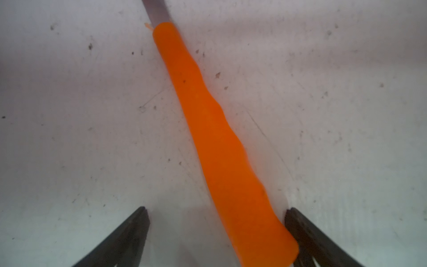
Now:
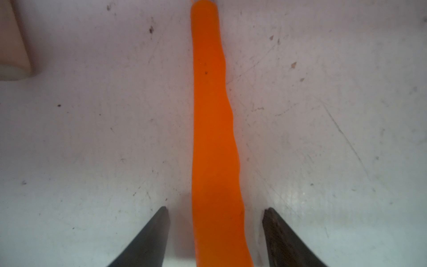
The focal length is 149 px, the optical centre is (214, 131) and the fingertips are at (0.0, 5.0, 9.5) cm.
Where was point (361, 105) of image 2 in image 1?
[280, 109]
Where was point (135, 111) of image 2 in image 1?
[75, 121]
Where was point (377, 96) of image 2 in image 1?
[294, 101]
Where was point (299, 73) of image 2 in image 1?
[223, 82]
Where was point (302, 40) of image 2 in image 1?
[224, 52]
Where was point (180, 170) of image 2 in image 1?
[117, 176]
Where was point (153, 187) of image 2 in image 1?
[92, 193]
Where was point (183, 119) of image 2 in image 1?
[120, 126]
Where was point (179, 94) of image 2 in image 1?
[116, 103]
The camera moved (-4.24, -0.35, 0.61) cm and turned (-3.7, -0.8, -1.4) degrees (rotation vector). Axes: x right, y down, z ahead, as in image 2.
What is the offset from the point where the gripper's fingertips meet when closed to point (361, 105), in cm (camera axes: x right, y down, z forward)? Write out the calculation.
In image 1: (280, 109)
Lens distortion: small
With the camera's turn undone = (280, 109) rotated by (3.7, 0.8, 1.4) degrees = (284, 101)
Shift in x = 284 - 361 = -77 px
Pixels from centre = 284 - 214 = 70 px
Depth = (focal length * move right - pixels from centre * move ahead) / shift = (149 * (-4.24) - 70 * 0.61) / (-77) = (-631.76 - 42.7) / (-77) = -674.46 / (-77) = 8.8 cm
Right of the camera = (x - centre x) * depth / focal length = (361 - 214) * 8.8 / 149 = 8.7 cm
Down from the camera = (y - centre y) * depth / focal length = (105 - 131) * 8.8 / 149 = -1.5 cm
Offset = (right, down, depth) - fingertips = (8.7, -1.5, 8.8) - (0.0, 5.0, 9.5) = (8.7, -6.5, -0.7) cm
Between the fingers? no
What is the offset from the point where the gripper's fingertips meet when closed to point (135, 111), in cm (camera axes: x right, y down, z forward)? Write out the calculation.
In image 1: (75, 121)
Lens distortion: small
With the camera's turn undone = (75, 121) rotated by (3.7, 0.8, 1.4) degrees = (78, 108)
Shift in x = 78 - 135 = -57 px
Pixels from centre = 78 - 214 = -136 px
Depth = (focal length * move right - pixels from centre * move ahead) / shift = (149 * (-4.24) - (-136) * 0.61) / (-57) = (-631.76 - (-82.96)) / (-57) = -548.8 / (-57) = 9.6 cm
Right of the camera = (x - centre x) * depth / focal length = (135 - 214) * 9.6 / 149 = -5.1 cm
Down from the camera = (y - centre y) * depth / focal length = (111 - 131) * 9.6 / 149 = -1.3 cm
Offset = (right, down, depth) - fingertips = (-5.1, -1.3, 9.6) - (0.0, 5.0, 9.5) = (-5.1, -6.3, 0.1) cm
Between the fingers? no
